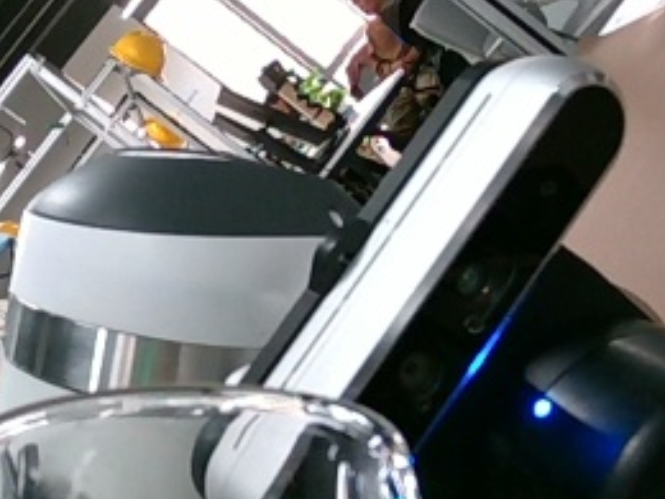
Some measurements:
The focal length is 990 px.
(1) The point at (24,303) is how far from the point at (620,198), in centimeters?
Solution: The direct distance between the point at (620,198) and the point at (24,303) works out to 69.1 centimeters.
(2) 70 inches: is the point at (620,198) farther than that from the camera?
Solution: No
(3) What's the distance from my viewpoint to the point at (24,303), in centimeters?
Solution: The estimated depth of the point at (24,303) from the camera is 22.7 centimeters.
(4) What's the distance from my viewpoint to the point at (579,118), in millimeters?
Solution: The range from the camera to the point at (579,118) is 153 millimeters.
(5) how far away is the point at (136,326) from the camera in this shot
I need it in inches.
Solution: The point at (136,326) appears at a camera distance of 8.2 inches.
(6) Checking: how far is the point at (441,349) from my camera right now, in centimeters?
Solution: The distance between the lens and the point at (441,349) is 15.8 centimeters.
